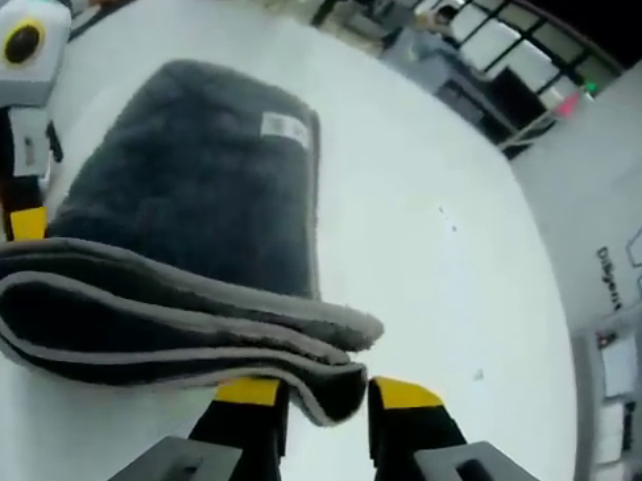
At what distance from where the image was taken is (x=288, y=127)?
0.790 ft

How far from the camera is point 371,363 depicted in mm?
206

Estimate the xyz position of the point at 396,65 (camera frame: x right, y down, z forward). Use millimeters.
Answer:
(680, -1613, 2139)

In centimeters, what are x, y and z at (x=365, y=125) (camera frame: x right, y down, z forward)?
(6.4, -16.5, 37.6)

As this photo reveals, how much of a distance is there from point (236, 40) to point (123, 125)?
28.6 cm

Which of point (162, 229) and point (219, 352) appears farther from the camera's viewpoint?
point (162, 229)

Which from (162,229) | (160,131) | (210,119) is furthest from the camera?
(210,119)

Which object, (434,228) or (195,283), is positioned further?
(434,228)

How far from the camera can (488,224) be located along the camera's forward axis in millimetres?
448

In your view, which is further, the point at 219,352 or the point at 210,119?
the point at 210,119

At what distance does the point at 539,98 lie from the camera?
95.10 inches

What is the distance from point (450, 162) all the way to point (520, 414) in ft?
1.50

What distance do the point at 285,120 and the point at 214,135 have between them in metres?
0.07

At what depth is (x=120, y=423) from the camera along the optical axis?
0.10 meters

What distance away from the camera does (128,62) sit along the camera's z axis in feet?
0.73

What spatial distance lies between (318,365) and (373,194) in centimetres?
23.1

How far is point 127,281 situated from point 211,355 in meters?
0.06

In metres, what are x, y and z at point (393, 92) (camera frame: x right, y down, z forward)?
(0.150, -0.308, 0.512)

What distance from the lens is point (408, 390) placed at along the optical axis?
0.09 m

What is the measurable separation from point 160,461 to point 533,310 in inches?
23.57

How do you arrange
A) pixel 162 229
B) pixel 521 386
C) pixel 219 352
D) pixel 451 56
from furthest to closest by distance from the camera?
pixel 451 56 → pixel 521 386 → pixel 162 229 → pixel 219 352

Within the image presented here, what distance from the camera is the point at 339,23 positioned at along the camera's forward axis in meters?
3.01

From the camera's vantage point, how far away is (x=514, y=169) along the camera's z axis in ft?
7.01
